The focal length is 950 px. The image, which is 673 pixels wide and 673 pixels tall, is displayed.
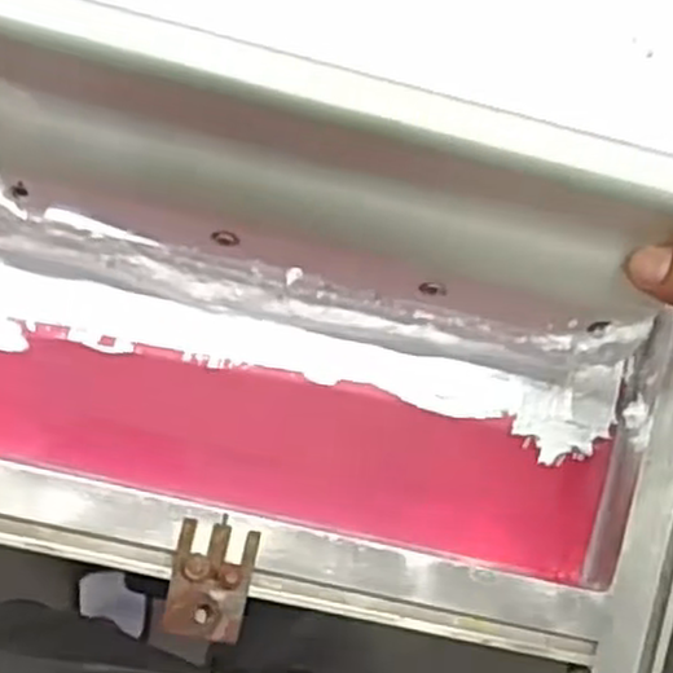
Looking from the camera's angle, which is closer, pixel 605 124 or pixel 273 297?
pixel 273 297

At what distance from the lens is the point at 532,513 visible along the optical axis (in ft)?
1.68

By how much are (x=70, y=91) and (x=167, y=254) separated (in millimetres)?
88

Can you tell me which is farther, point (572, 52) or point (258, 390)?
point (572, 52)

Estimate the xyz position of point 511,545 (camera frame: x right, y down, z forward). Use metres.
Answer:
(0.093, 0.111, 0.509)

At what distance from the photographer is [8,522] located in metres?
0.42

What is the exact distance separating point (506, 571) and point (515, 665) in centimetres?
16.6

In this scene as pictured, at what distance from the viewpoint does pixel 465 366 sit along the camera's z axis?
0.51 m

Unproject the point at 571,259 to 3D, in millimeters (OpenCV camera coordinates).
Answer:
(102, -33, 440)

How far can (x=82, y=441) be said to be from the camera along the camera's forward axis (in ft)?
1.52

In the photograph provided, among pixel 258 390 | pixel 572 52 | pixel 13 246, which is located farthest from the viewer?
pixel 572 52

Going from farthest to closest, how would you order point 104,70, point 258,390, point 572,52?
point 572,52 → point 258,390 → point 104,70

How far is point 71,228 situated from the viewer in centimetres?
42.0

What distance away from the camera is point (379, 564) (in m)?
0.46

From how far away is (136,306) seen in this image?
0.47 m

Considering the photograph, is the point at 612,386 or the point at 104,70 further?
the point at 612,386

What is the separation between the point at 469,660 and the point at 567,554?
0.15 m

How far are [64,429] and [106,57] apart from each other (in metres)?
0.18

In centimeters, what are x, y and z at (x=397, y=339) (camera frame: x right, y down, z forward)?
(3.0, 0.2, 48.5)

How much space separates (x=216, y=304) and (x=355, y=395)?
0.282 feet

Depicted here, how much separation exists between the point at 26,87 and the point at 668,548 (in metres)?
0.38

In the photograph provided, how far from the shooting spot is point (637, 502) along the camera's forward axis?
1.644 ft

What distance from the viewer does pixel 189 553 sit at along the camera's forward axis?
1.445ft
